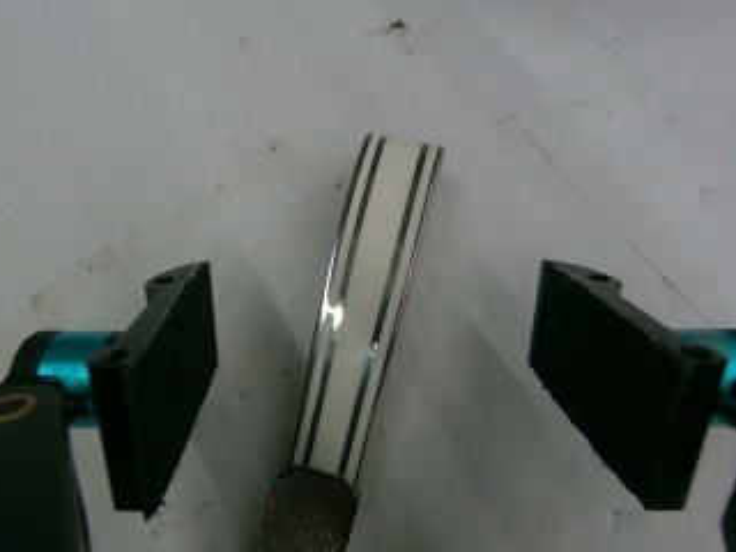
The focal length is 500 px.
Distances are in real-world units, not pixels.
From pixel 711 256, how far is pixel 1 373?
16.1 centimetres

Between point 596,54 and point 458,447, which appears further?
point 596,54

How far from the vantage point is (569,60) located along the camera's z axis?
5.23 inches

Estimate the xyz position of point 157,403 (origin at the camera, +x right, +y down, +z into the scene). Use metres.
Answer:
(-0.029, 0.018, 0.067)

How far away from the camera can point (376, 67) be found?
0.436 feet

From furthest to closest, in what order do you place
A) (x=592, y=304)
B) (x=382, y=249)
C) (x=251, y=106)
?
(x=251, y=106)
(x=382, y=249)
(x=592, y=304)

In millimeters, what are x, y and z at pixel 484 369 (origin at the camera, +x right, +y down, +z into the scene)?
(24, 20, 107)

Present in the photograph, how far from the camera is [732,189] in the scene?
12.1cm

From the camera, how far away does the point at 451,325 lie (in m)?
0.111

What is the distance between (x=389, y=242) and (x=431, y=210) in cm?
2.5

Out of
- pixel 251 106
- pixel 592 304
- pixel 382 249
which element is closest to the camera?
pixel 592 304

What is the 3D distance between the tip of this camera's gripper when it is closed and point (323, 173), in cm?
3.4

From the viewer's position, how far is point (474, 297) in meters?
0.113

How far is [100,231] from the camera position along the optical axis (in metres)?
0.119

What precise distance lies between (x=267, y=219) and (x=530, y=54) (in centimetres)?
8.1

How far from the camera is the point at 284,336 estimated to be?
110 millimetres

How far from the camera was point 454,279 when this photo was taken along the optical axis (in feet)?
0.374

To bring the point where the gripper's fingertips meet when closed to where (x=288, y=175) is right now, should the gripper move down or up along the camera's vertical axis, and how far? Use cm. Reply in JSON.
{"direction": "up", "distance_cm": 3.1}

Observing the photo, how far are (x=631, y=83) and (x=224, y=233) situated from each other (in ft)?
0.353

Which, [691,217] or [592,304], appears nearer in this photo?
[592,304]

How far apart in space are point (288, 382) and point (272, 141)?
0.200 ft

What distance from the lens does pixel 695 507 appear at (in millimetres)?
99

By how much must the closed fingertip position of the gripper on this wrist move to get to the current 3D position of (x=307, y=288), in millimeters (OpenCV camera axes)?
(-12, -3, 1)

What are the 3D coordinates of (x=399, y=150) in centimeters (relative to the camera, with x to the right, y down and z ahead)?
(0.6, -2.6, 10.6)

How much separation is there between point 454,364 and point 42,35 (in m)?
0.149

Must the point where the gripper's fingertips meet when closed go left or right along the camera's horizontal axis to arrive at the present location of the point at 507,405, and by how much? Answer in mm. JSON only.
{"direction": "right", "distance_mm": 30}
